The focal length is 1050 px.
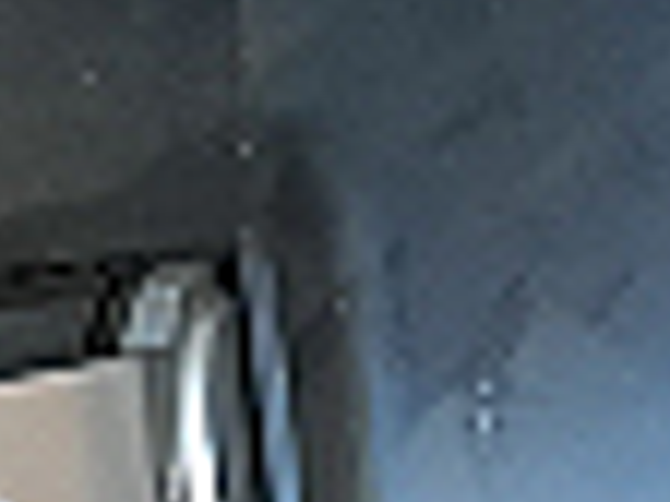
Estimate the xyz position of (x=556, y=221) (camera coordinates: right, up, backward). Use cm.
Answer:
(8.0, 1.1, -38.5)

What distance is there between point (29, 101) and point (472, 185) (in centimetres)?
21.3

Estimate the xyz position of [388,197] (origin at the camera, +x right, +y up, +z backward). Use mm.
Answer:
(20, 20, -400)

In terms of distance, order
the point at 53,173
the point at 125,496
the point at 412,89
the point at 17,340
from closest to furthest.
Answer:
the point at 125,496 < the point at 17,340 < the point at 412,89 < the point at 53,173

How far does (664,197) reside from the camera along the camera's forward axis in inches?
14.87

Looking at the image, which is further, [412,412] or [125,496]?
[412,412]

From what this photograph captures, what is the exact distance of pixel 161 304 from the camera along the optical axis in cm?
34.2

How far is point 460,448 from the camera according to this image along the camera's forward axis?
38.0cm

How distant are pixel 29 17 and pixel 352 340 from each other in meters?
0.227

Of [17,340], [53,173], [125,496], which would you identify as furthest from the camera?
[53,173]

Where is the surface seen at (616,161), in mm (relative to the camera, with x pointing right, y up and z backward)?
(100, 32, -383)

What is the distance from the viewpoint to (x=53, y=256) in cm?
45.6

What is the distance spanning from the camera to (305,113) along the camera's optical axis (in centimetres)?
41.2

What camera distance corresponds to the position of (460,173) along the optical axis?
0.395 meters

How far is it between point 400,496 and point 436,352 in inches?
2.13

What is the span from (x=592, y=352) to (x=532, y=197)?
2.37 inches

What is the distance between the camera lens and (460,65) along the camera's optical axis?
1.313ft

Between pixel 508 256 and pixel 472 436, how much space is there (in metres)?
0.067

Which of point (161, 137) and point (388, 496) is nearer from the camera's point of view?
point (388, 496)

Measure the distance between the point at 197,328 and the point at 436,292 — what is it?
97mm

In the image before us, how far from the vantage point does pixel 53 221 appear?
1.508 ft

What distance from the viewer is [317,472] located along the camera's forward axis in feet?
1.276

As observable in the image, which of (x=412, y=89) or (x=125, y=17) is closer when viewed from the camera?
(x=412, y=89)
